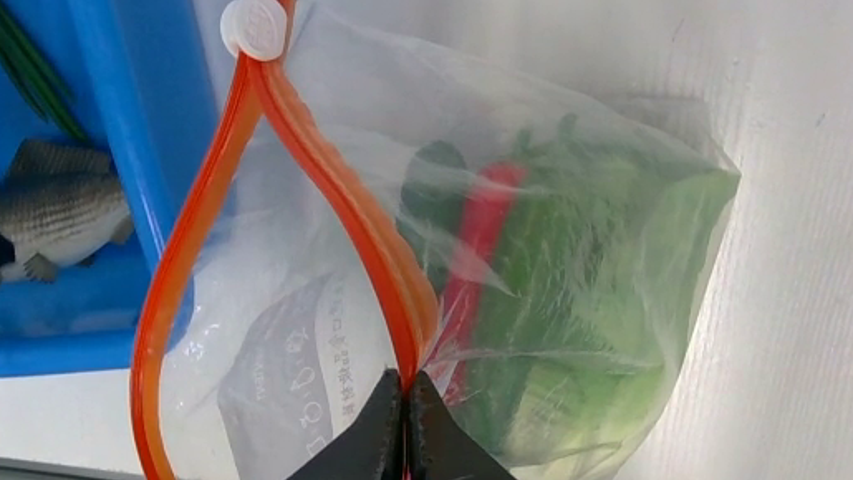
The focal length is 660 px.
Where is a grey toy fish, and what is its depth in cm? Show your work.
Pixel: (58, 204)
Opposite edges: (36, 141), (57, 273)
Span in pixels = sqrt((57 - 36)^2 + (273 - 141)^2) = 134 px
Physical span ≈ 8.4 cm
Distance from the camera = focal length * physical span / span in pixels = 660 * 8.4 / 134 = 41.4 cm
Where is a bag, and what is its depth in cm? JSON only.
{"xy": [441, 212], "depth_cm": 34.3}
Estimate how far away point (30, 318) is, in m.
0.382
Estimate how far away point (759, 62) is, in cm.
32.5
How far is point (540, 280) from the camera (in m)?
0.336
